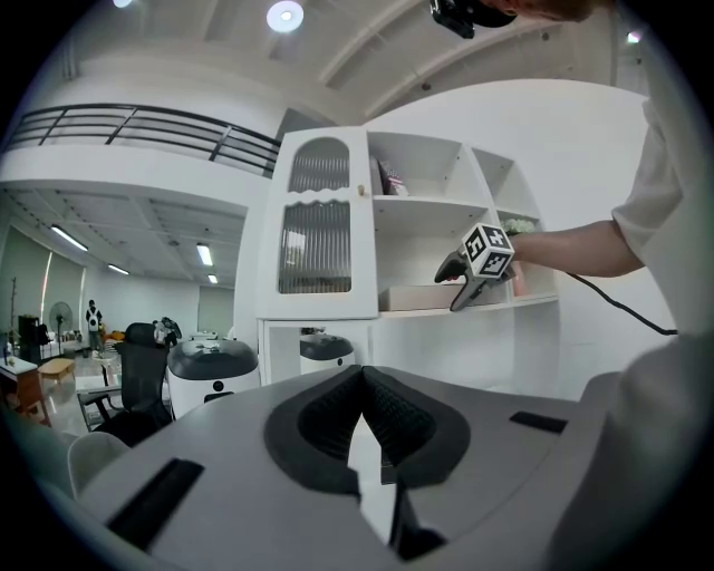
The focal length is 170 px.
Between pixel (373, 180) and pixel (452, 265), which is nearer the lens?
pixel (452, 265)
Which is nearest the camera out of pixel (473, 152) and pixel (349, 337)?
pixel (473, 152)
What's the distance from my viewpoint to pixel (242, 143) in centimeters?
159.8
